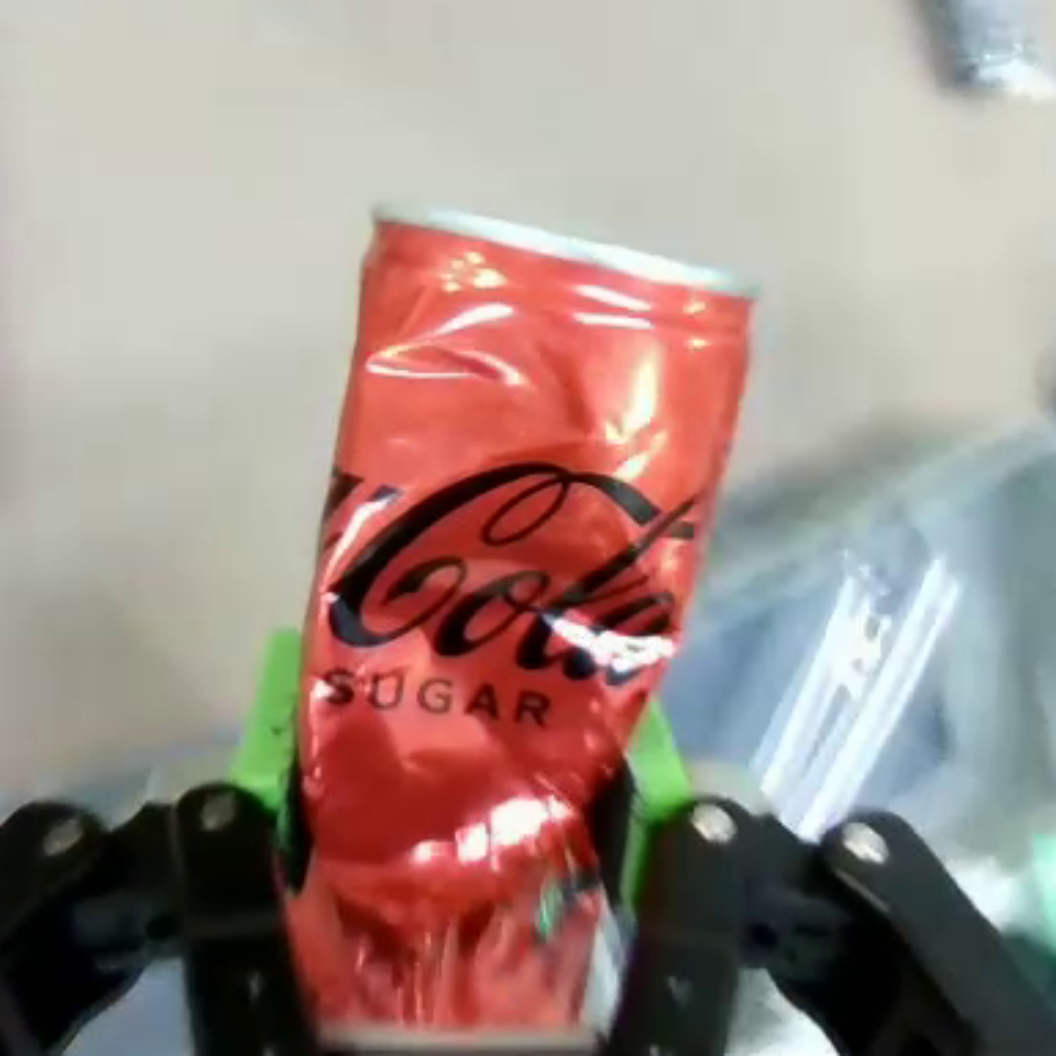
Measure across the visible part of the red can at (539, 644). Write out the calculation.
True size ≈ 4.4 cm
Opposite edges: (310, 607), (668, 665)
Apparent size = √((668 − 310)² + (665 − 607)²) = 363 px
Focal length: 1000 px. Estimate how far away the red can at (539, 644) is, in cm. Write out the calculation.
Distance = focal length × true size / apparent size = 1000 × 4.4 / 363 = 12.1 cm
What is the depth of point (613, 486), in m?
0.110
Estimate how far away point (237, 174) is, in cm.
39.8
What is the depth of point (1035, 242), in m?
0.488
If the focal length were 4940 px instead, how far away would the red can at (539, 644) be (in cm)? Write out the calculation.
Distance = focal length × true size / apparent size = 4940 × 4.4 / 363 = 59.9 cm
